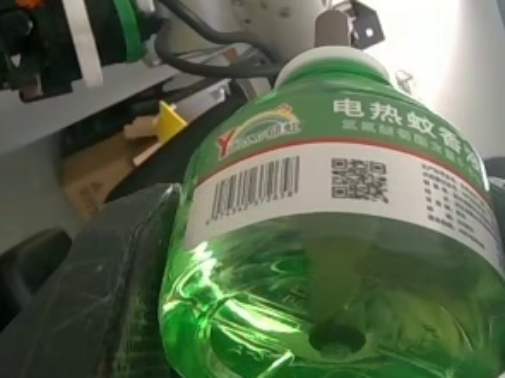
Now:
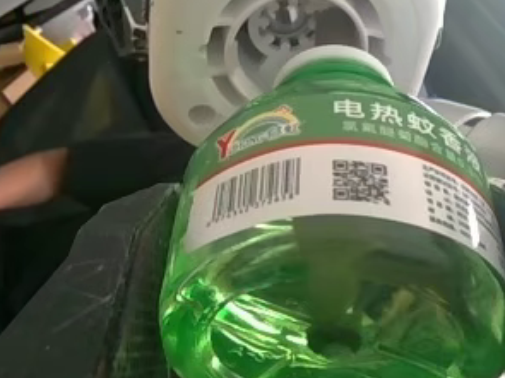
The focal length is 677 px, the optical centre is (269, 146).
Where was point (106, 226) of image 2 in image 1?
on the gripper
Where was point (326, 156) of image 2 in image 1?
moved
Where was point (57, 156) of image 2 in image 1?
hidden
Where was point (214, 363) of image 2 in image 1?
on the gripper
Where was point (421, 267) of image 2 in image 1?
on the gripper
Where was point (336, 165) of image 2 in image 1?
moved
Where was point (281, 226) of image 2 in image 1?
moved
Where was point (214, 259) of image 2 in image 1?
moved
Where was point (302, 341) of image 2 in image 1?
moved
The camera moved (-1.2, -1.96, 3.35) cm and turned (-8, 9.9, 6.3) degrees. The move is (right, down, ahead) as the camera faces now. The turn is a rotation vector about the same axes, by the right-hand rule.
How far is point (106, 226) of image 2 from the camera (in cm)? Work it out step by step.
In image 1: it moves with the camera, so can't triangulate
Depth by eye ~ 8.2 cm
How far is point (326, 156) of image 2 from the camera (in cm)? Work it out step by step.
In image 1: it moved, so can't triangulate
Depth by eye ~ 7.7 cm
